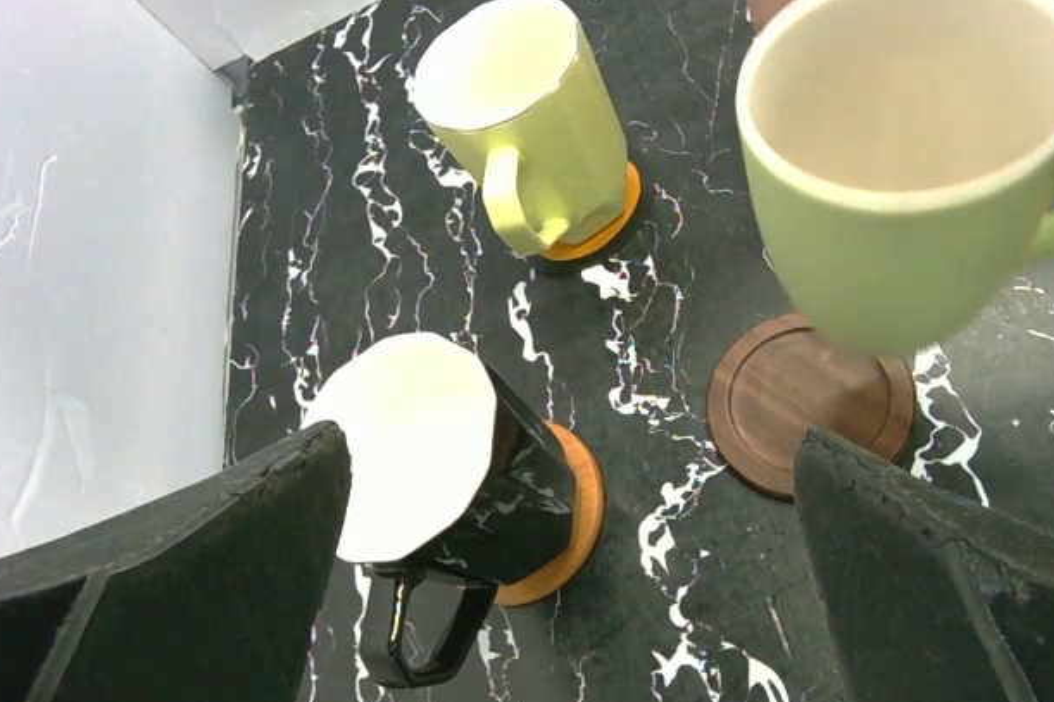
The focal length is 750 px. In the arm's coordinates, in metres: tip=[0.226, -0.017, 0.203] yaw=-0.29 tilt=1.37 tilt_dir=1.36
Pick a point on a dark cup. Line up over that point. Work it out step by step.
Dark cup: pixel (511, 532)
Going straight down, the gripper lands at: (734, 595)
Offset right in the image ≈ -0.068 m
Offset up in the image ≈ 0.014 m
Image right, in the arm's axes = (cos(yaw), sin(yaw)) = (cos(-0.29), sin(-0.29)) = (0.958, -0.286)
Image up, in the arm's axes = (-sin(yaw), cos(yaw)) = (0.286, 0.958)
Move = offset right · image right + offset up · image up = -0.068 · (0.958, -0.286) + 0.014 · (0.286, 0.958) = (-0.061, 0.033) m
Target = tip + move = (0.226, -0.017) + (-0.061, 0.033) = (0.165, 0.016) m
Distance to move = √((-0.061)² + 0.033²) = 0.069 m
Already lined up (within 0.02 m)? 0.069 ≥ 0.02, so no
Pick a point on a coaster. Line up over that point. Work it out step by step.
Coaster: pixel (790, 385)
Going straight down, the gripper lands at: (734, 595)
Offset right in the image ≈ 0.034 m
Offset up in the image ≈ 0.087 m
Image right, in the arm's axes = (cos(yaw), sin(yaw)) = (cos(-0.29), sin(-0.29)) = (0.958, -0.286)
Image up, in the arm's axes = (-sin(yaw), cos(yaw)) = (0.286, 0.958)
Move = offset right · image right + offset up · image up = 0.034 · (0.958, -0.286) + 0.087 · (0.286, 0.958) = (0.057, 0.074) m
Target = tip + move = (0.226, -0.017) + (0.057, 0.074) = (0.283, 0.057) m
Distance to move = √(0.057² + 0.074²) = 0.093 m
Already lined up (within 0.02 m)? 0.093 ≥ 0.02, so no
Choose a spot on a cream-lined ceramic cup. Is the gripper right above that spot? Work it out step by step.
Cream-lined ceramic cup: pixel (916, 99)
Going straight down, the gripper lands at: (734, 595)
Offset right in the image ≈ 0.088 m
Offset up in the image ≈ 0.113 m
Image right, in the arm's axes = (cos(yaw), sin(yaw)) = (cos(-0.29), sin(-0.29)) = (0.958, -0.286)
Image up, in the arm's axes = (-sin(yaw), cos(yaw)) = (0.286, 0.958)
Move = offset right · image right + offset up · image up = 0.088 · (0.958, -0.286) + 0.113 · (0.286, 0.958) = (0.117, 0.083) m
Target = tip + move = (0.226, -0.017) + (0.117, 0.083) = (0.343, 0.066) m
Distance to move = √(0.117² + 0.083²) = 0.143 m
Lined up (within 0.02 m)? 0.143 ≥ 0.02, so no
